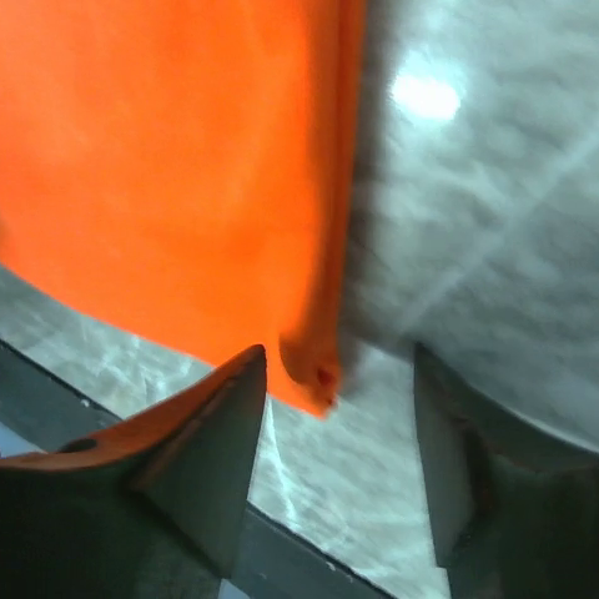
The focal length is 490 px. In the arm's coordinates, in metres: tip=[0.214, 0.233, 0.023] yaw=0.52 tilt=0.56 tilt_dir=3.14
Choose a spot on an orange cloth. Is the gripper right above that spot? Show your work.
Orange cloth: at (150, 150)
Where the gripper would land: (358, 334)
Gap right in the image: about -0.072 m
Gap up in the image: about 0.050 m
Image right, in the arm's axes = (cos(yaw), sin(yaw)) = (cos(0.52), sin(0.52)) = (0.868, 0.497)
Image up, in the arm's axes = (-sin(yaw), cos(yaw)) = (-0.497, 0.868)
Move = gap right * image right + gap up * image up = -0.072 * (0.868, 0.497) + 0.050 * (-0.497, 0.868) = (-0.087, 0.008) m
Target = tip + move = (0.214, 0.233) + (-0.087, 0.008) = (0.127, 0.241) m
Length of the move = sqrt((-0.087)^2 + 0.008^2) = 0.087 m
Lined up (within 0.02 m)? 0.087 >= 0.02, so no
